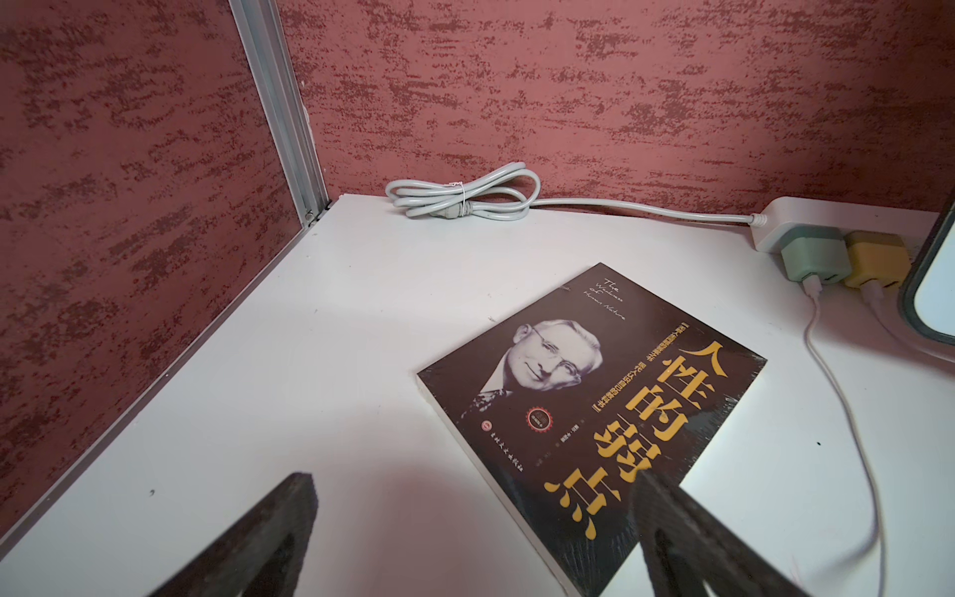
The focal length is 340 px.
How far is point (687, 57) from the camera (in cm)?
33.4
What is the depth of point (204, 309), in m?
0.341
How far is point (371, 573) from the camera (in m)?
0.162
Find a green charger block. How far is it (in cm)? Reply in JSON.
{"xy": [813, 245], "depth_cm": 31.7}
